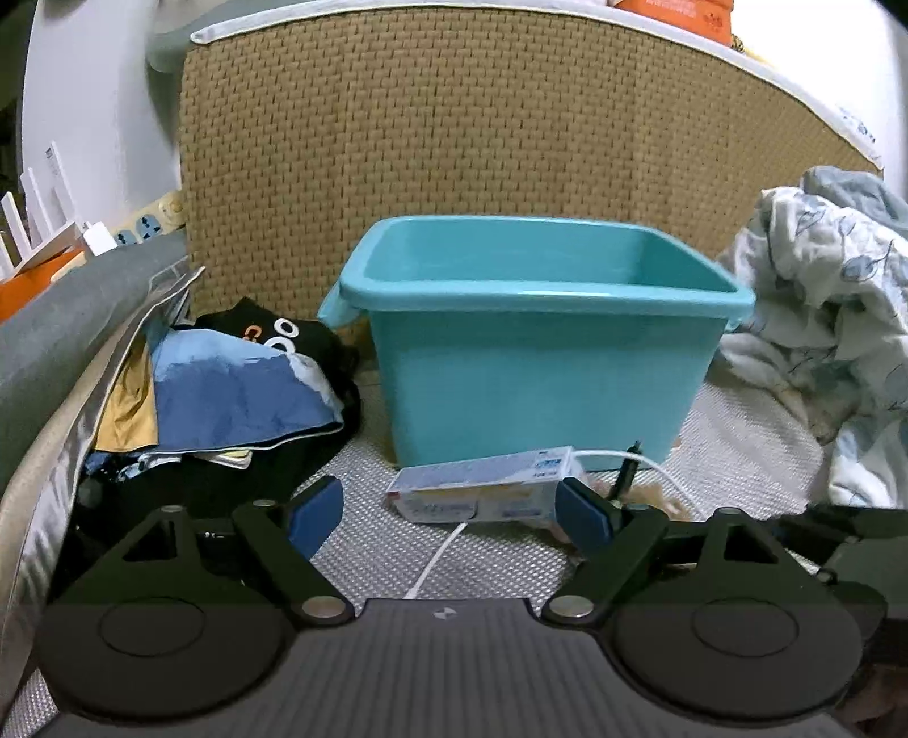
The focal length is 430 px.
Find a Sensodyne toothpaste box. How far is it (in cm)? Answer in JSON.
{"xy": [515, 485], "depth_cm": 21.1}
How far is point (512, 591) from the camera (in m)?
0.220
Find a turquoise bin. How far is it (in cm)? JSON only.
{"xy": [518, 334], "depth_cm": 22.8}
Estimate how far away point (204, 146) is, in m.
0.368
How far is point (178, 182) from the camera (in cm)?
49.9
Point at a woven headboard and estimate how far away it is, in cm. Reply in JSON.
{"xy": [316, 129], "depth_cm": 38.1}
